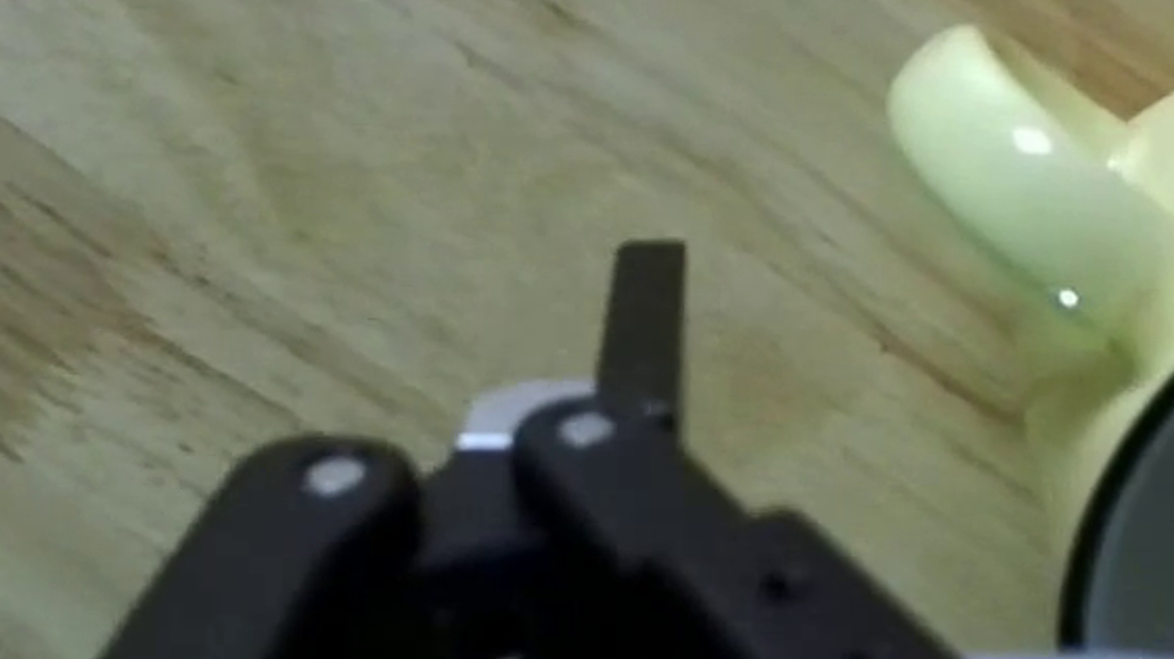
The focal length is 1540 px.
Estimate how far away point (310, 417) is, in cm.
24.7
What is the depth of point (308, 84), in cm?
23.2
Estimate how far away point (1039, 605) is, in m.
0.25
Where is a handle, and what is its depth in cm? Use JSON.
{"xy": [1011, 141], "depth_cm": 16.1}
